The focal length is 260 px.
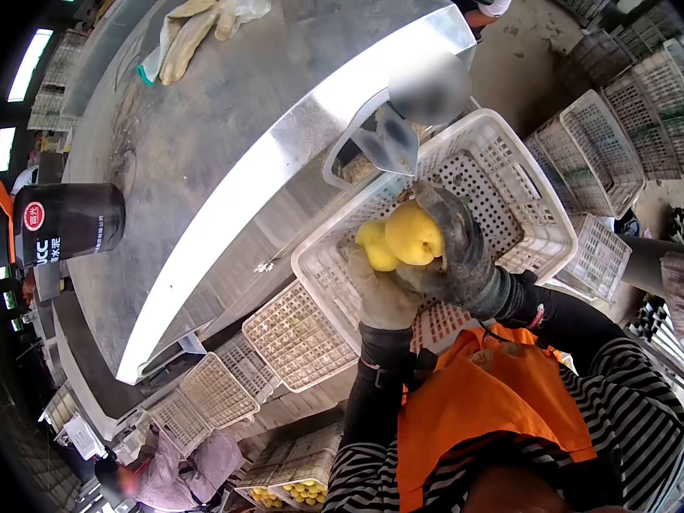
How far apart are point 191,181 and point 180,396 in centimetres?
139.4

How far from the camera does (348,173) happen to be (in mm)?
414

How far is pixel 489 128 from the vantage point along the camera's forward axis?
17.16 inches

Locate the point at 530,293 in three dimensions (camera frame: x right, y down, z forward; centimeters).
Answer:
(22.6, 4.3, 25.5)

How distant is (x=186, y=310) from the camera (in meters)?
0.959

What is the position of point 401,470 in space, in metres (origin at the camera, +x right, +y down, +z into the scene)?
(0.054, 0.212, 0.192)

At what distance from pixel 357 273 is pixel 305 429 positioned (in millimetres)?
1838

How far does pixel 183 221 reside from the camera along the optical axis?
241 mm

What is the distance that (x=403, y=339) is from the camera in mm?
322

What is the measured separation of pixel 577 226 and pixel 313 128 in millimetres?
1175

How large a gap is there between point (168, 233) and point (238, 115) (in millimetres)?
148

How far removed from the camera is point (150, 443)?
2.890 ft

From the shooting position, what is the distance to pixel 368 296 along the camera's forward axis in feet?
1.028

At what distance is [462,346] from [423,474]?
11.99 inches

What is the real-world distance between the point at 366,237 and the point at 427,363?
19.3cm

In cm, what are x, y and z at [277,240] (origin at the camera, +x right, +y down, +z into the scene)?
(-13.5, -3.3, 53.6)

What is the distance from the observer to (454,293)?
26.3 centimetres

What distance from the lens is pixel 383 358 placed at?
1.058ft
